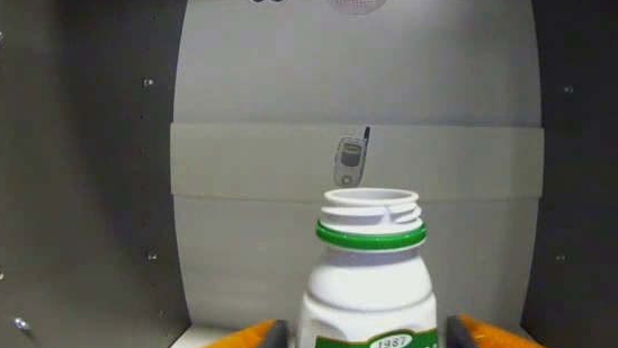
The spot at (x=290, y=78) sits 30.6 cm from the camera.
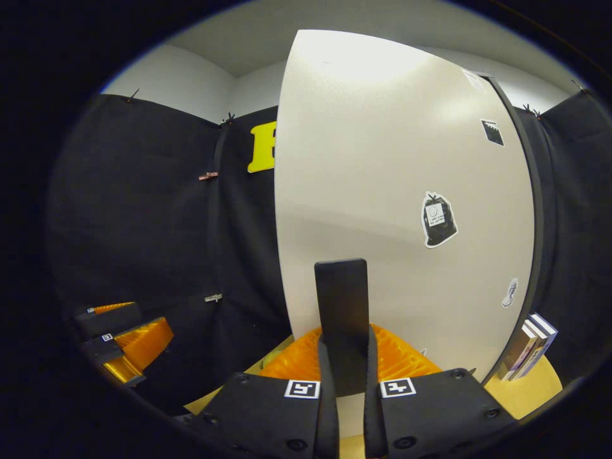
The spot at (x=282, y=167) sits 14.9 cm from the camera.
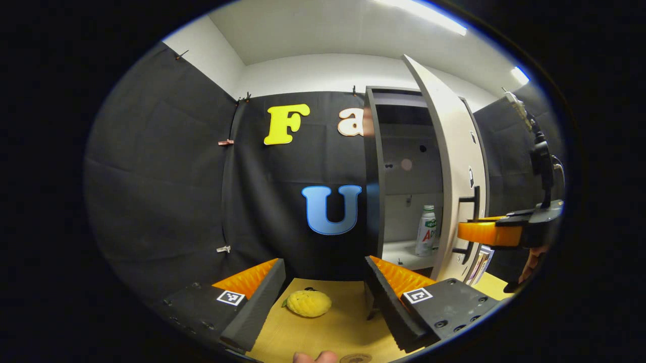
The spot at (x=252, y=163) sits 91.1 cm from the camera.
